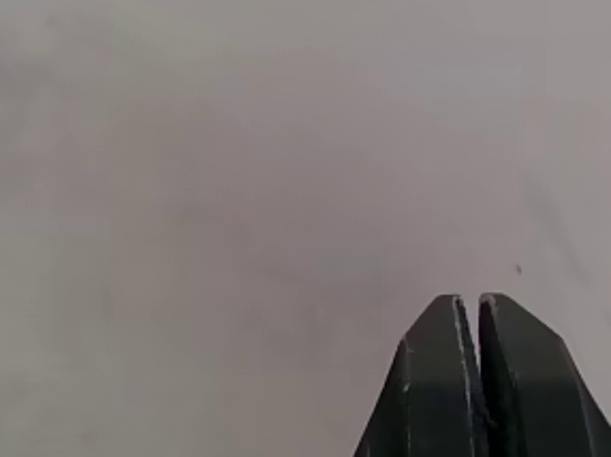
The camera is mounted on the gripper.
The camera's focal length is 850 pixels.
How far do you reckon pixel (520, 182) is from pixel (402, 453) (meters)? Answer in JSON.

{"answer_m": 0.119}

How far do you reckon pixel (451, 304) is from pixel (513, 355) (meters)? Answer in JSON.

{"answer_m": 0.013}

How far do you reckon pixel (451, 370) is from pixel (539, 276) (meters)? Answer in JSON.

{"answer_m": 0.096}

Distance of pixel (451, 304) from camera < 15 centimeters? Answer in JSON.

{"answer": true}

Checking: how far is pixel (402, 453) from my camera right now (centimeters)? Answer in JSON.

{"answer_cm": 7.0}

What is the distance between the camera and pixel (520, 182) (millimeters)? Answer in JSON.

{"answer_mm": 179}

